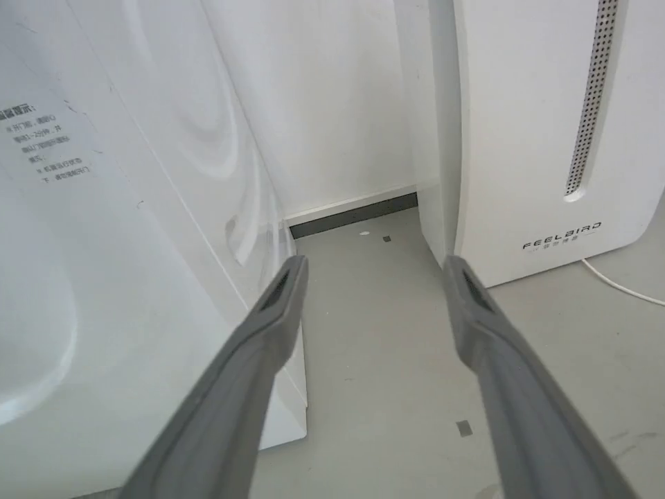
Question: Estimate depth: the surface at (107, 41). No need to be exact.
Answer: 25 cm.

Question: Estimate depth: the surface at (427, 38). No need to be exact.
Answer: 39 cm.

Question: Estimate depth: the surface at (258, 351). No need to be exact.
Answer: 8 cm.

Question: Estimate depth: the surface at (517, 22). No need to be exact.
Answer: 34 cm.

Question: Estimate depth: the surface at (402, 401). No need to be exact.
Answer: 52 cm.

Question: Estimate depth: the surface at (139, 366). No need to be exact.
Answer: 34 cm.

